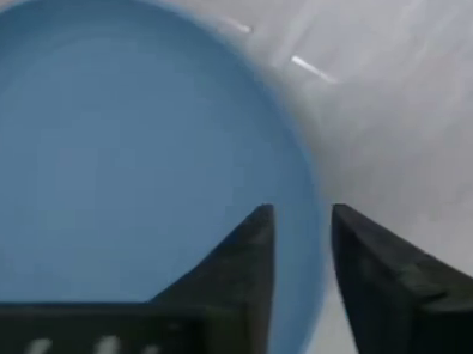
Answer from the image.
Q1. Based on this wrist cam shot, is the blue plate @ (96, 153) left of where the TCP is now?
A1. yes

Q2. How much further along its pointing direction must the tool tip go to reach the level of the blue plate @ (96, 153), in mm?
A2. 76

